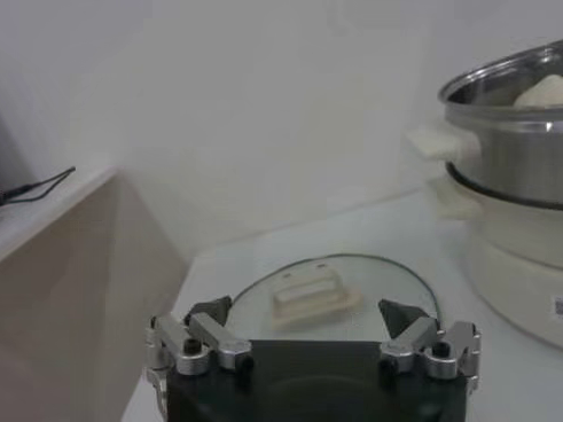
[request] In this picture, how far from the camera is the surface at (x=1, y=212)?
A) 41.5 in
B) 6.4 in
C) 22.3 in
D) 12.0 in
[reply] C
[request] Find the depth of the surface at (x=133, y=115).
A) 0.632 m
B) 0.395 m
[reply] A
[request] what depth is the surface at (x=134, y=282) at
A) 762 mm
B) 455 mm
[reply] A
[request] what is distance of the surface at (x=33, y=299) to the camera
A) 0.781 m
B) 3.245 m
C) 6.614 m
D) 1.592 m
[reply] A
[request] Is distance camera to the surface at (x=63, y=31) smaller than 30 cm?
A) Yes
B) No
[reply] B
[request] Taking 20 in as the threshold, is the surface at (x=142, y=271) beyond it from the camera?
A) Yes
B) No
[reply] A
